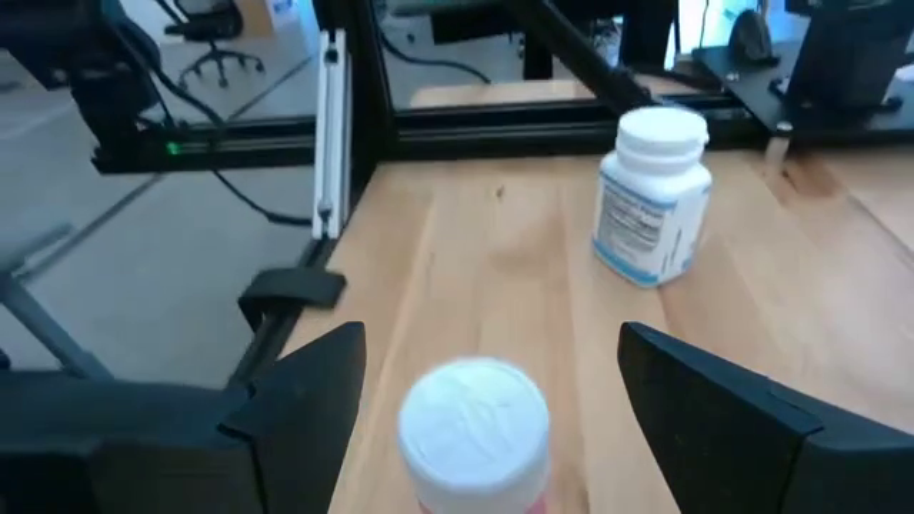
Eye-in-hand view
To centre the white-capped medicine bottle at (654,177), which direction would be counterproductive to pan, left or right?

Left.

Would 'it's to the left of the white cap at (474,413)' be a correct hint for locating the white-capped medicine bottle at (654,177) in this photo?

No.

